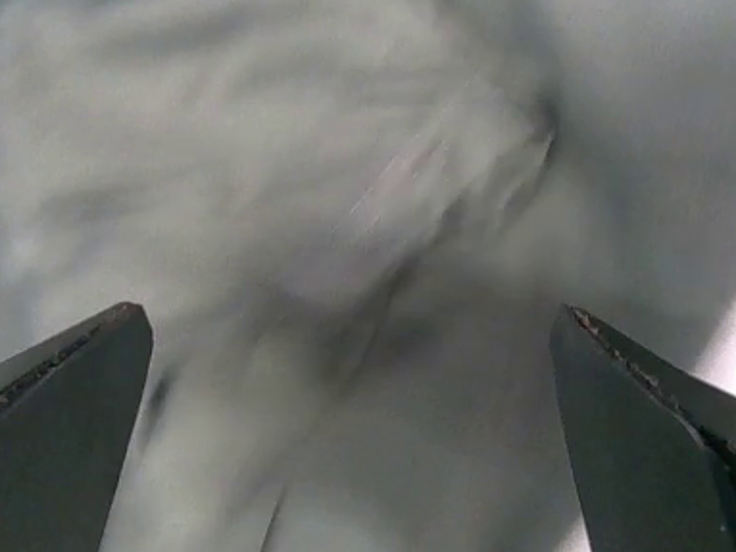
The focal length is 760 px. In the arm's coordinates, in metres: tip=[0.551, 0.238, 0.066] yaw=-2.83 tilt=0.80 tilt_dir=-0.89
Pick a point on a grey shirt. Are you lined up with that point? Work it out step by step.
Grey shirt: pixel (381, 168)
Where the gripper would land if lowered straight down: (424, 273)
Gap right in the image ≈ -0.011 m
Gap up in the image ≈ 0.027 m
Image right, in the arm's axes = (cos(yaw), sin(yaw)) = (cos(-2.83), sin(-2.83)) = (-0.952, -0.307)
Image up, in the arm's axes = (-sin(yaw), cos(yaw)) = (0.307, -0.952)
Move = gap right × image right + gap up × image up = -0.011 × (-0.952, -0.307) + 0.027 × (0.307, -0.952) = (0.019, -0.022) m
Target = tip + move = (0.551, 0.238) + (0.019, -0.022) = (0.570, 0.216) m
Length of the move = √(0.019² + (-0.022)²) = 0.029 m
Lined up (within 0.02 m)? 0.029 ≥ 0.02, so no
